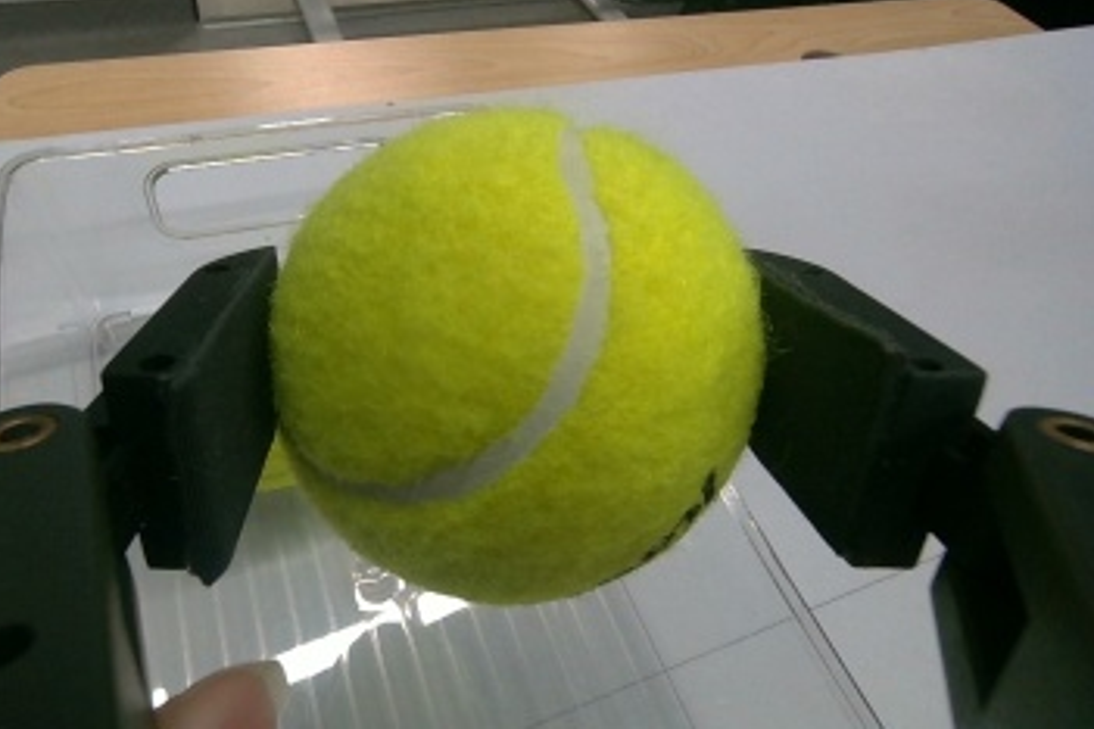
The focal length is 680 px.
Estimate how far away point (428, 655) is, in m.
0.197
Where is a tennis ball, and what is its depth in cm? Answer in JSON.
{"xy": [518, 344], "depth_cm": 7.6}
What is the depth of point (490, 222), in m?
0.079
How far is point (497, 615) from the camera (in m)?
0.207
